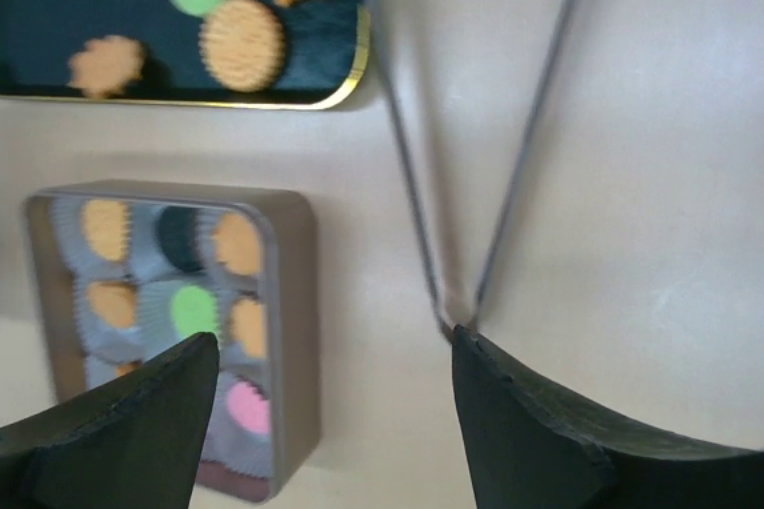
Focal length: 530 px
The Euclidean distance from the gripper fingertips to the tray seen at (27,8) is 35.4 centimetres.
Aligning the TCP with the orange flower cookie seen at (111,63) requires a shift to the left.
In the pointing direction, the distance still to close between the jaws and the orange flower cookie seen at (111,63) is 21.7 centimetres.
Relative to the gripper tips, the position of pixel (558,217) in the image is higher.
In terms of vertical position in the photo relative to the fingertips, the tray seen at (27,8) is further up.
